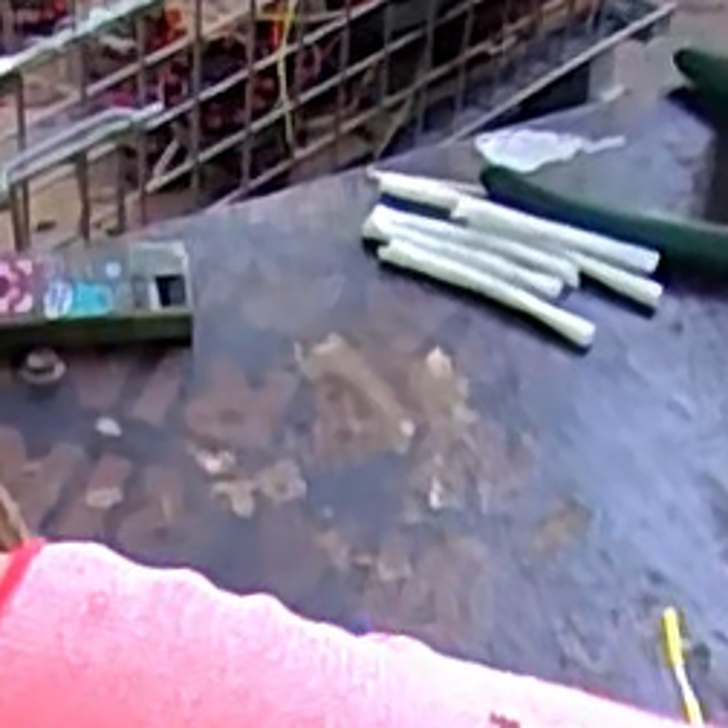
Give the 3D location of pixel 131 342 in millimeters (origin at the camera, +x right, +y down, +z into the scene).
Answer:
(-65, -6, 480)

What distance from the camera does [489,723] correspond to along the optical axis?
0.922 ft

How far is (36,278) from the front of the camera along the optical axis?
48.1cm

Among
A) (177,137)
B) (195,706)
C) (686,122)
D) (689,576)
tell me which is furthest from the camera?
(177,137)

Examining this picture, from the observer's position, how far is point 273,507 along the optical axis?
44.0 centimetres

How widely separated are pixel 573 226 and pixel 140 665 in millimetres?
278

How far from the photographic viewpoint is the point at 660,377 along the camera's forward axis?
483 mm

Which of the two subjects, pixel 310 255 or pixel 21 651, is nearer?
pixel 21 651

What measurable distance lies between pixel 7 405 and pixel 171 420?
0.046m

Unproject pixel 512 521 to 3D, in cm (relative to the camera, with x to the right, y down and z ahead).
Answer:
(3.7, 3.9, 44.3)

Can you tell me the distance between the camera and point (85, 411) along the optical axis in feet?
1.529

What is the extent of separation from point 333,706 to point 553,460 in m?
0.195

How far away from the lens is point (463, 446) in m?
0.459

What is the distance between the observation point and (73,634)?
0.271 metres

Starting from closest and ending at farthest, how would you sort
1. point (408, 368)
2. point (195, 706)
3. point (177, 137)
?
point (195, 706)
point (408, 368)
point (177, 137)

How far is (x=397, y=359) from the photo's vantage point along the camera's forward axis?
48.6 centimetres

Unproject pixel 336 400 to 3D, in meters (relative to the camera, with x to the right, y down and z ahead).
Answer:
(-0.008, 0.010, 0.471)

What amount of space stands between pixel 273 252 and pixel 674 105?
0.151 meters

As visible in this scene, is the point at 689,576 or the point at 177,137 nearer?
the point at 689,576

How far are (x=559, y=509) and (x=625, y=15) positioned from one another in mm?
1155

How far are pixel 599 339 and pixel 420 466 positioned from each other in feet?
0.246

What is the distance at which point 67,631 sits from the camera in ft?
0.888
